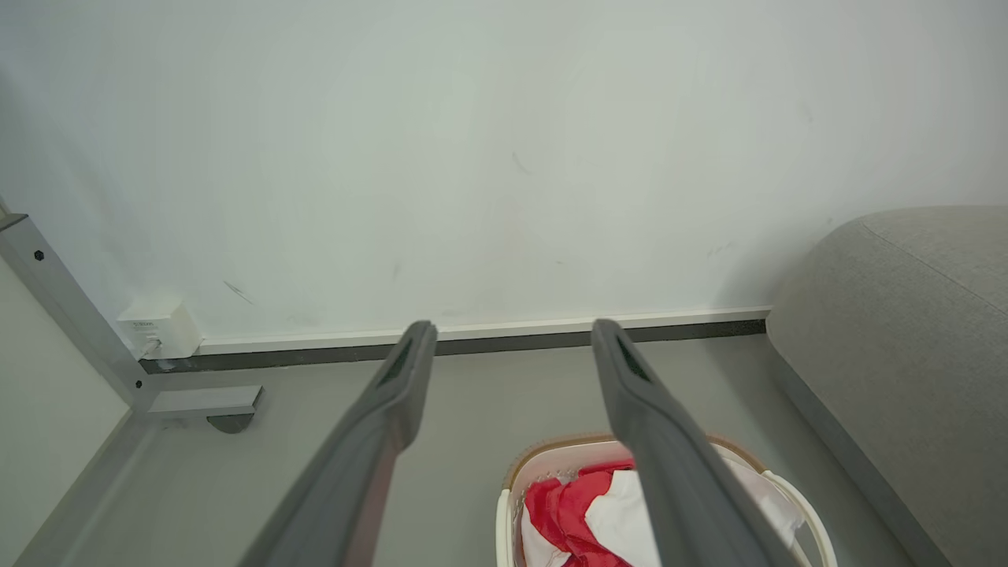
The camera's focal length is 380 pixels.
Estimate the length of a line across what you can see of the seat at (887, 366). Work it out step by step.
Real size ≈ 40.8 cm
Endpoints: (887, 212), (887, 525)
Size in pixels = 525 - 212 = 313 px
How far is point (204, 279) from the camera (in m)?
0.630
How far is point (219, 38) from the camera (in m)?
0.441
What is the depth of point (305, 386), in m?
0.708
